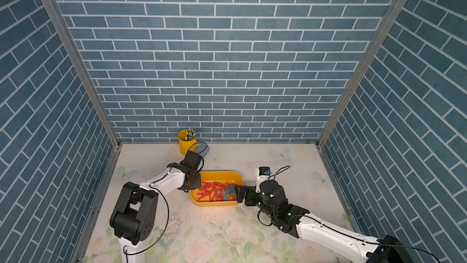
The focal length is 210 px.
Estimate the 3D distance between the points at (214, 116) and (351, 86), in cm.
65.2
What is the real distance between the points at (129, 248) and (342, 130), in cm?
108.7
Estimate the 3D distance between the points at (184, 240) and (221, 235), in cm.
15.7
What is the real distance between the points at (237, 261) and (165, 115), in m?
0.771
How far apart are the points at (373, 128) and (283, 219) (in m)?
0.600
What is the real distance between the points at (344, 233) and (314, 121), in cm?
80.5
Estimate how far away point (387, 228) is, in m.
0.807
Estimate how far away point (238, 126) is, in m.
1.190
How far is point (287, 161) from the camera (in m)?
1.157
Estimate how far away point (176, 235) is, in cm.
89.7
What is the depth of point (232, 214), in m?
0.956
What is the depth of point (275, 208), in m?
0.636
